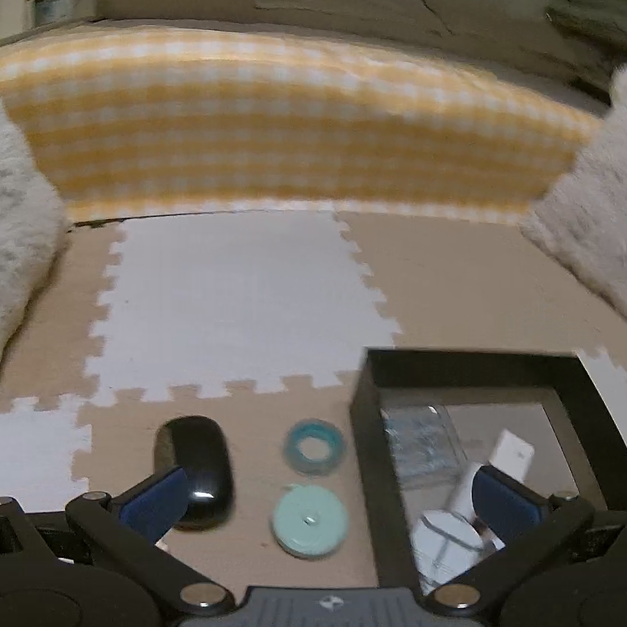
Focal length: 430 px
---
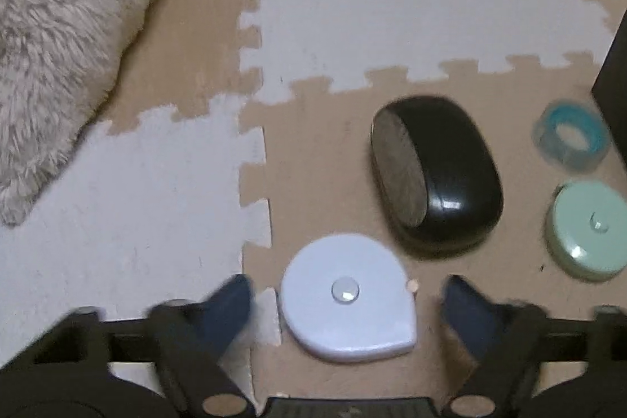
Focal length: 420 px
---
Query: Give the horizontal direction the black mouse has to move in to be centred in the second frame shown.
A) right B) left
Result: B)
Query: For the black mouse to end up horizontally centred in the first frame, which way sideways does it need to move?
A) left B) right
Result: B)
